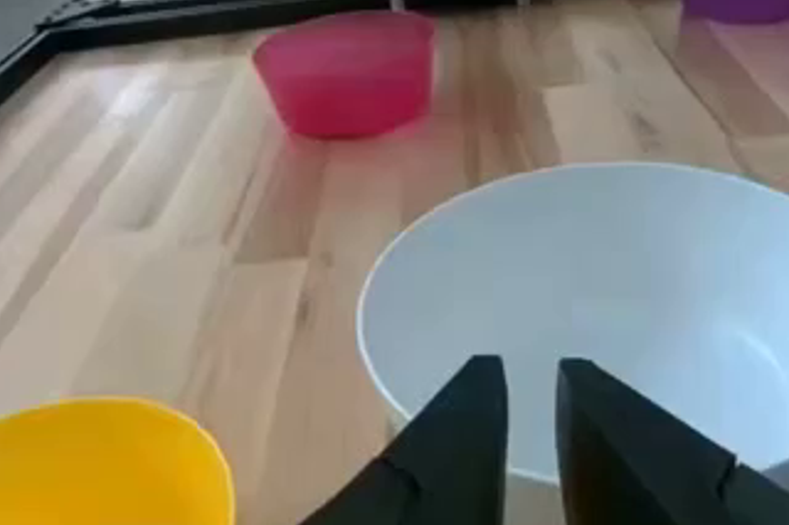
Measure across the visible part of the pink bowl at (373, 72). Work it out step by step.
Real size ≈ 10.7 cm
Edge pixels: (262, 75), (430, 75)
Size in pixels = 430 - 262 = 168 px
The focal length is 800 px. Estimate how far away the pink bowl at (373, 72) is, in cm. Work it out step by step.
Depth = focal length × real size / size in pixels = 800 × 10.7 / 168 = 51.0 cm
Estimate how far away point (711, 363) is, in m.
0.30
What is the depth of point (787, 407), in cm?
27.4
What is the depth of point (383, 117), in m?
0.51
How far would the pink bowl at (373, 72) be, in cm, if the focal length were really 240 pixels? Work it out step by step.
Depth = focal length × real size / size in pixels = 240 × 10.7 / 168 = 15.3 cm
